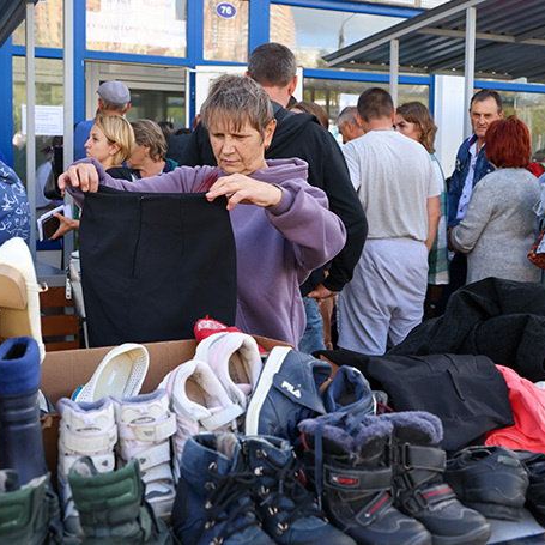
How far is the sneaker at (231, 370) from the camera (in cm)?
157.9
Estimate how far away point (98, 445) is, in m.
1.277
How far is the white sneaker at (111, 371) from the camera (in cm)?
163.0
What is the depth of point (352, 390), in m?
1.551
